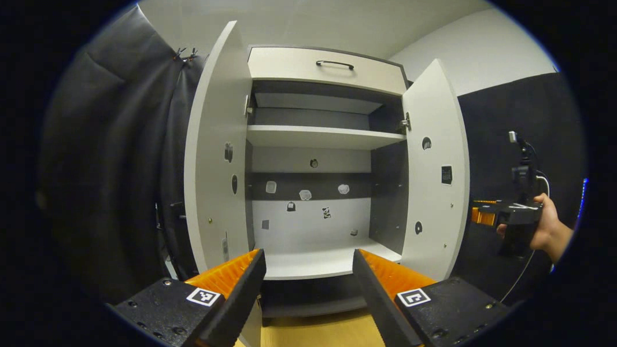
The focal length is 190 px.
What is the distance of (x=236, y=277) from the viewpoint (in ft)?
0.320

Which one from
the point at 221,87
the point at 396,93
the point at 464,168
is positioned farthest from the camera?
the point at 396,93

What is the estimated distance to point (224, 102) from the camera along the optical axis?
0.232m

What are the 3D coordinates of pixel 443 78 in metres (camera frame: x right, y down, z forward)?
(0.334, -0.264, 0.305)

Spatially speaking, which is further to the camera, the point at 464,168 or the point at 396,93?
the point at 396,93

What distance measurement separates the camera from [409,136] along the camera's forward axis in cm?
47.9

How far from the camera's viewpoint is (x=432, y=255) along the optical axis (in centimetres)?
34.0

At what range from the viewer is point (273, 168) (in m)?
0.673

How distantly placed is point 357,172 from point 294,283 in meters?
0.587

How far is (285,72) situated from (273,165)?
0.377 meters

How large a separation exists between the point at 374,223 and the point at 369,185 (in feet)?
0.593

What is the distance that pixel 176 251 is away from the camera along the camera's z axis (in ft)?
2.027

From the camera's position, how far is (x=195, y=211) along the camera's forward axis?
0.156m

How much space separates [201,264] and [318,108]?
0.683m

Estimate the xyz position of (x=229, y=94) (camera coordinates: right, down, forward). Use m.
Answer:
(-0.126, -0.141, 0.248)

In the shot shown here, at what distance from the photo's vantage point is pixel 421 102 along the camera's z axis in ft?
1.352

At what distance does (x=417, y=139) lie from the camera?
445mm

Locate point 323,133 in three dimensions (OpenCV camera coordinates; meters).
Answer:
(0.041, -0.123, 0.493)

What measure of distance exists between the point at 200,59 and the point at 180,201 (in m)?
0.811

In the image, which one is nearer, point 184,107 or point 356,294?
point 356,294

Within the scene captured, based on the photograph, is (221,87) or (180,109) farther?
(180,109)

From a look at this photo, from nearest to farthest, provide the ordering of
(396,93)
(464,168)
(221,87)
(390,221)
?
(221,87)
(464,168)
(396,93)
(390,221)

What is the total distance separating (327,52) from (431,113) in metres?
0.361
